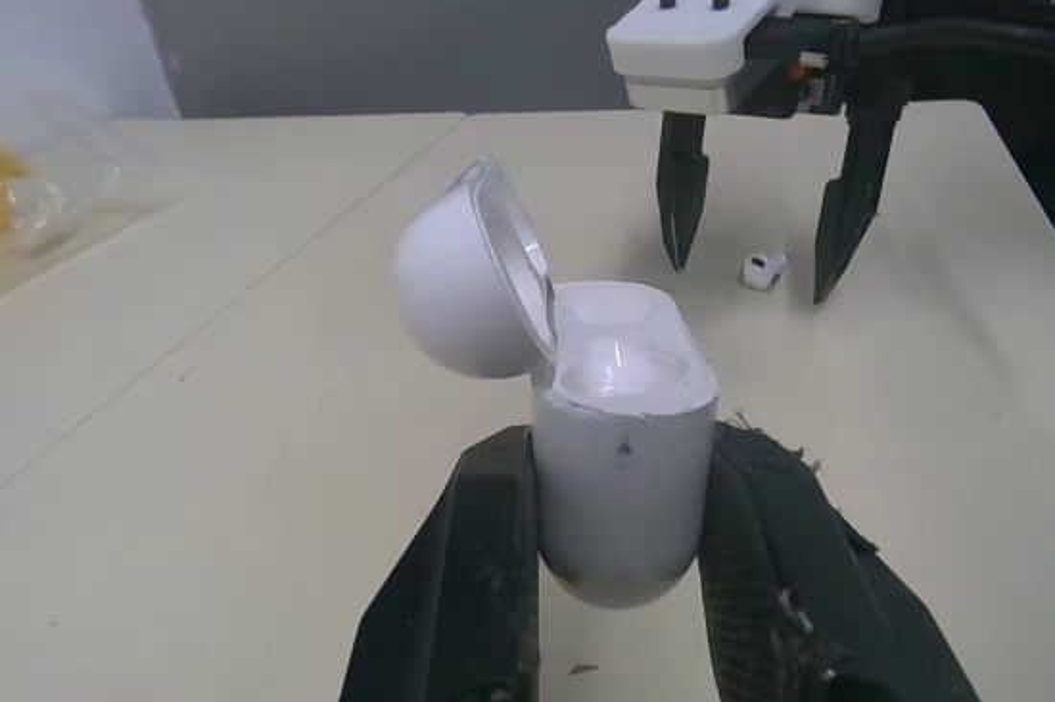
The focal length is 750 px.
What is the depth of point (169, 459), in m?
0.276
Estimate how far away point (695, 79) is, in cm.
21.9
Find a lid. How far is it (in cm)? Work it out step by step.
Location: (472, 284)
Edges: (437, 200), (510, 377)
Span in the image = √((510 - 437)² + (377 - 200)²) = 191 px
Real span ≈ 2.1 cm
Depth = focal length · real span / span in the image = 750 · 2.1 / 191 = 8.2 cm
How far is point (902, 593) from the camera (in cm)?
6.5
